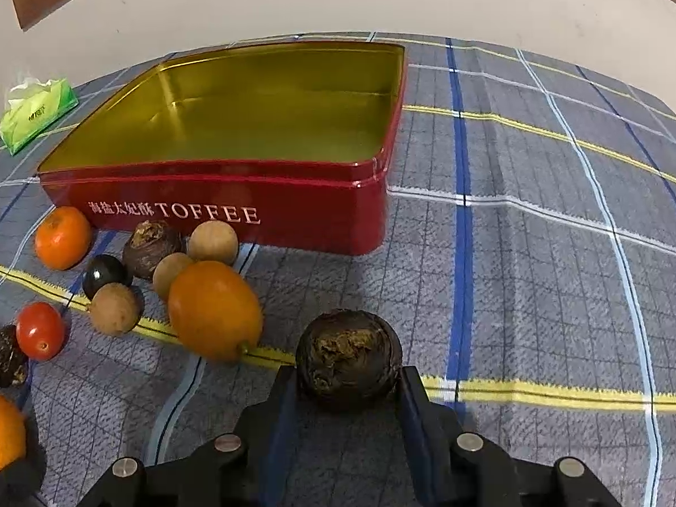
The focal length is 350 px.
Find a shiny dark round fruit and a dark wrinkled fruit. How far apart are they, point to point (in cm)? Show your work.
Shiny dark round fruit: at (104, 269), depth ≈ 14.3 cm
Dark wrinkled fruit: at (350, 354), depth ≈ 10.7 cm
Difference in the image plane ≈ 12.4 cm
Depth difference = 14.3 − 10.7 = 3.6 cm
Distance = √(difference in the image plane² + depth difference²) = √(12.4² + 3.6²) = 12.9 cm
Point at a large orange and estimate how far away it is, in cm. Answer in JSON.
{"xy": [214, 310], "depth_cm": 11.8}
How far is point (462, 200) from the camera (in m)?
0.186
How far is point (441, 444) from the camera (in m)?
0.074
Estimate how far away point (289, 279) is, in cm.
15.8
